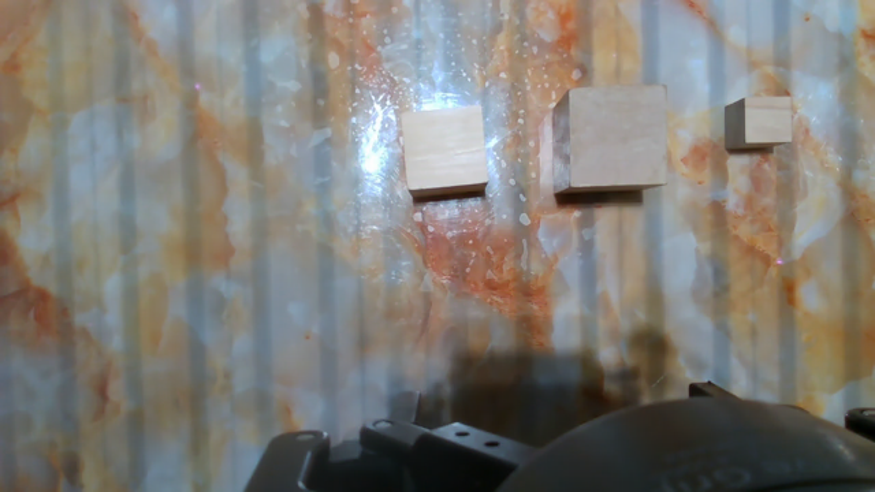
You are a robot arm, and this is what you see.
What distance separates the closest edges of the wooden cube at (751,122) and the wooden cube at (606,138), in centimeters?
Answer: 6.3
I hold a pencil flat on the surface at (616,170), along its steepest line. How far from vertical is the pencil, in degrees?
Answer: 88
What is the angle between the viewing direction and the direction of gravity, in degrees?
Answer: 1
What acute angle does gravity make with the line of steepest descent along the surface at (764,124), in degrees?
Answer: 89
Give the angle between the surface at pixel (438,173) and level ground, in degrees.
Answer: 2
